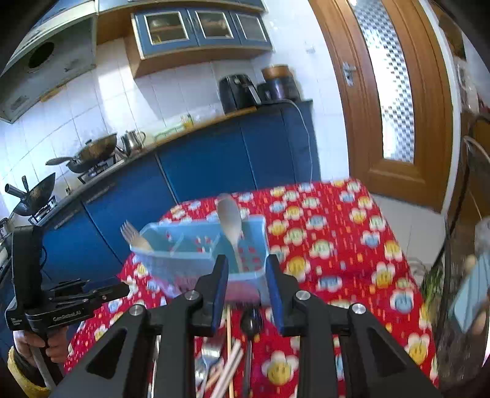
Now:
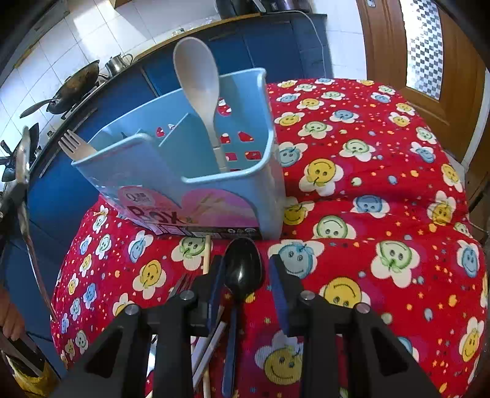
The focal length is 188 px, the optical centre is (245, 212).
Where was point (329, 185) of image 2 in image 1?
[302, 274]
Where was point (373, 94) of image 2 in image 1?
[342, 195]
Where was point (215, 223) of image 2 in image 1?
[234, 298]
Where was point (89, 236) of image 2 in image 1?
[119, 300]
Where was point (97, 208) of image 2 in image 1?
[124, 277]
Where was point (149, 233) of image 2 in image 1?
hidden
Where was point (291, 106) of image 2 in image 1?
[280, 215]
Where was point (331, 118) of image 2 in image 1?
[307, 225]
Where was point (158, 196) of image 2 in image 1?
hidden
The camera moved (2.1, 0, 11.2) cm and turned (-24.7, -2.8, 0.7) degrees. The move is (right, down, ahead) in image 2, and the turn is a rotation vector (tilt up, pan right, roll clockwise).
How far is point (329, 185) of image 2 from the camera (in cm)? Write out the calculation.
In image 1: (302, 274)
Lens distortion: too large to triangulate
Depth by eye: about 15.2 cm
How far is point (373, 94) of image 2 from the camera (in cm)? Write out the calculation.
In image 1: (342, 195)
Lens distortion: too large to triangulate
Depth by eye: about 21.1 cm
